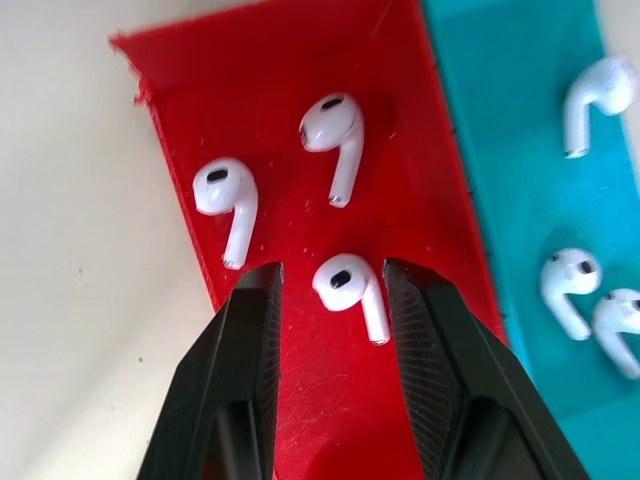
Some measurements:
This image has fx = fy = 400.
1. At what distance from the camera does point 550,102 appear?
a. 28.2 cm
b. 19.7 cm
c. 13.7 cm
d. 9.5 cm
c
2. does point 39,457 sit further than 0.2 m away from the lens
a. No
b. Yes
a
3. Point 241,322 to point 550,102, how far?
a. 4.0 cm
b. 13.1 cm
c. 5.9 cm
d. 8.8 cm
b
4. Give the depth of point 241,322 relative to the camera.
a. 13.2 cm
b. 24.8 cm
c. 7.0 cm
c
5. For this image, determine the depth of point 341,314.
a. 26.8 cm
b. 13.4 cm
b
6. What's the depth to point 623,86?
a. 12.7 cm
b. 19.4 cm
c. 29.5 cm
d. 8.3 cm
a
